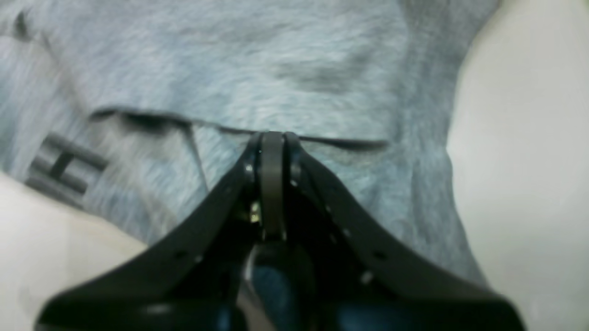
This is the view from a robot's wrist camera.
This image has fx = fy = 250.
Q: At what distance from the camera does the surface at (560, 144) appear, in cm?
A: The surface at (560, 144) sits about 11.6 centimetres away.
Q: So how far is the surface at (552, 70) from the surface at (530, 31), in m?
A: Straight line: 0.021 metres.
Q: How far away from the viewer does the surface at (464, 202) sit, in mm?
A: It's 116 millimetres away.
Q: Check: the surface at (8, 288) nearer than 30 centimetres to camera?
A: Yes.
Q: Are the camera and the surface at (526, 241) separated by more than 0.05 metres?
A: Yes.
